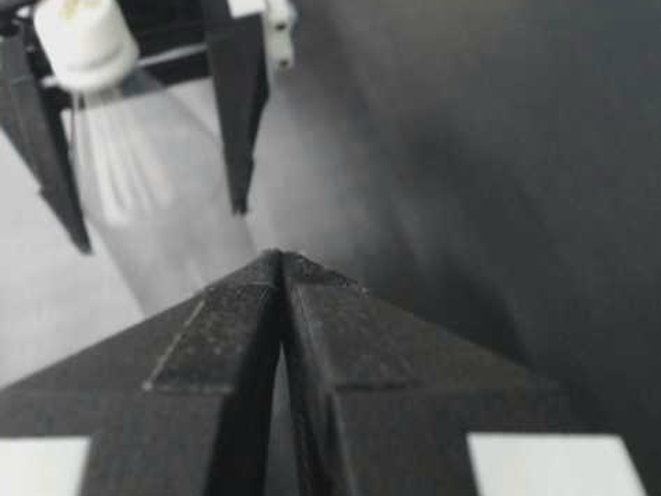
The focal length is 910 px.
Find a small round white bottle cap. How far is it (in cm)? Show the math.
Location: (91, 49)
Edges: (46, 55), (123, 18)
Apparent size = sqrt((123 - 46)**2 + (55 - 18)**2) = 85 px
Physical size ~ 3.2 cm
Distance from the camera = focal length * physical size / apparent size = 910 * 3.2 / 85 = 34.3 cm
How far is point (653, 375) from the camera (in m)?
0.400
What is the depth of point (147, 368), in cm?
9.5
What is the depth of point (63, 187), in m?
0.373
